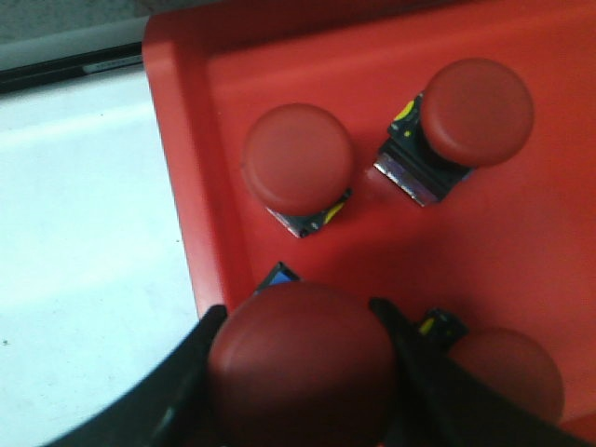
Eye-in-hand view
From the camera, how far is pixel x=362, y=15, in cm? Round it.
23
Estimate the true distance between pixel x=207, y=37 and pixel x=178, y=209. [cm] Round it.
8
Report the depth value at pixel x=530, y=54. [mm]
242
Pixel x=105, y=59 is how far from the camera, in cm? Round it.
23
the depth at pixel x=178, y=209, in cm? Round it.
20
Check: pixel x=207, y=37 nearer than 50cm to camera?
Yes
